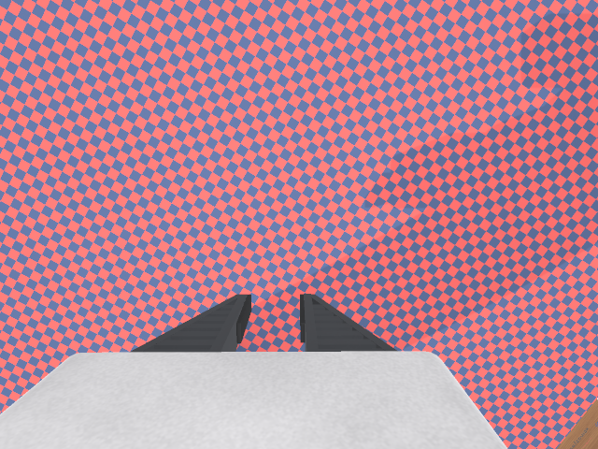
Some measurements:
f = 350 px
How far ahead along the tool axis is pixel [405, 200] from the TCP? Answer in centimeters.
That'd be 15.3 centimeters.
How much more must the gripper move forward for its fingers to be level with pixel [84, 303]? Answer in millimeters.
About 148 millimeters along the axis.
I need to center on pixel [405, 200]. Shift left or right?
Right, as far as I can tell.
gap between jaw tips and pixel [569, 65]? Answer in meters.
Looks like 0.315 meters.
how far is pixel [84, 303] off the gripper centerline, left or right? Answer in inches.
Roughly 7.1 inches left for pixel [84, 303].
